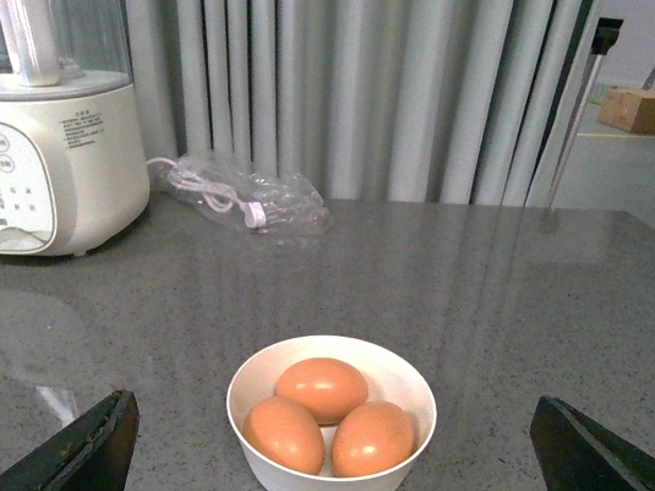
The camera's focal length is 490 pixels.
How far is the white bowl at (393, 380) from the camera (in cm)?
28.4
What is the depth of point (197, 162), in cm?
69.4
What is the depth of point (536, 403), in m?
0.34
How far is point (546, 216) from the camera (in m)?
0.67
